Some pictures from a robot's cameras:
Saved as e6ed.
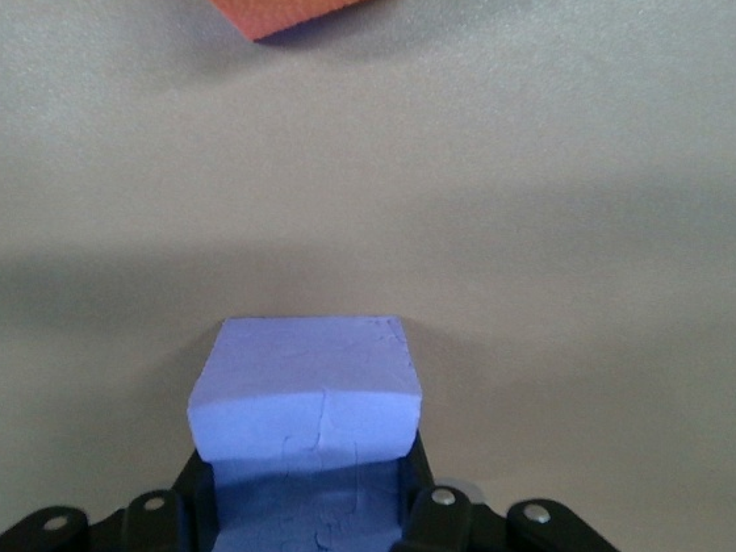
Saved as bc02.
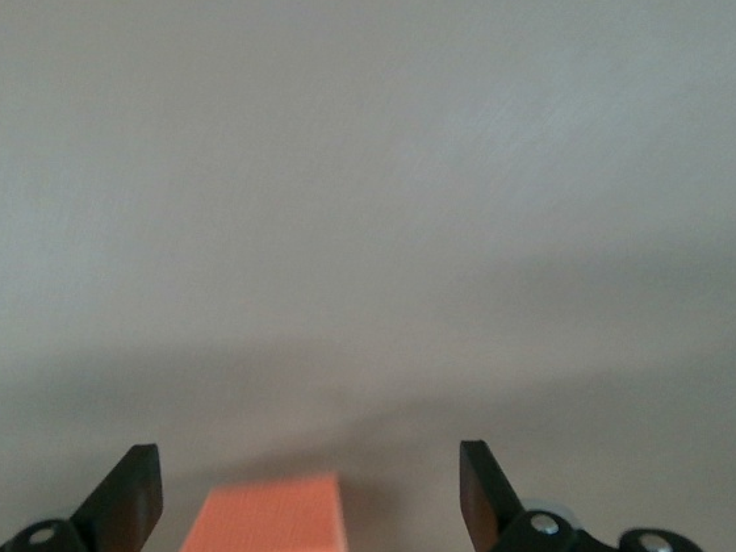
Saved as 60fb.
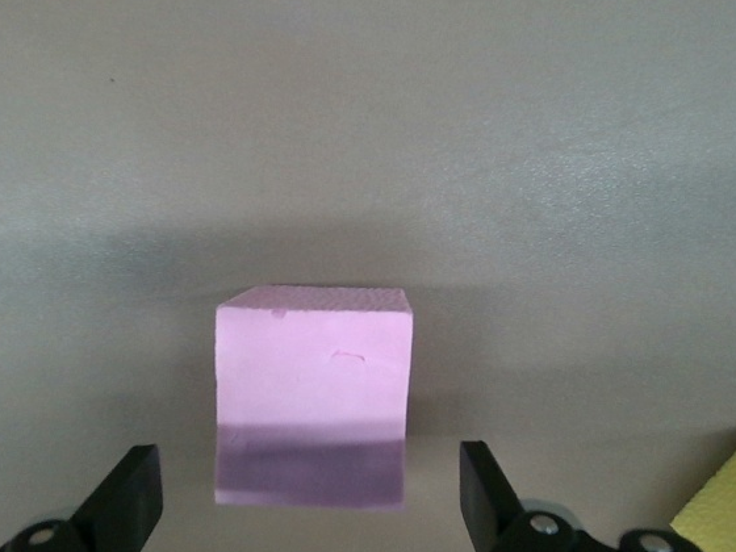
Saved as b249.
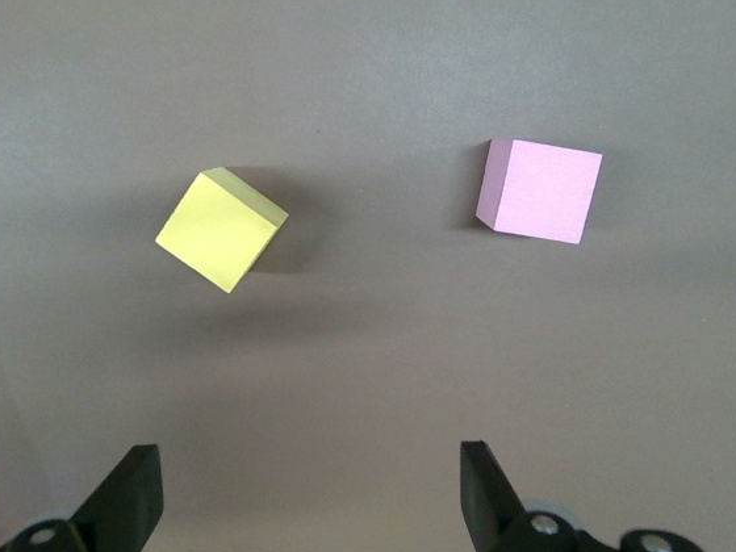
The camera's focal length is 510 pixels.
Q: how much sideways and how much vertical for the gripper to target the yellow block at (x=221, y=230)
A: left by 7.2 centimetres, up by 6.1 centimetres
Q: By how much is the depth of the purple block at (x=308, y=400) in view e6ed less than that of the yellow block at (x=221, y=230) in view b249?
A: 21.6 centimetres
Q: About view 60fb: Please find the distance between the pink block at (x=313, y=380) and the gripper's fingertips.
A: 2.6 centimetres
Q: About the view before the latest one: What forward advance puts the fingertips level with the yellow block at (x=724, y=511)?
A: 2.3 centimetres
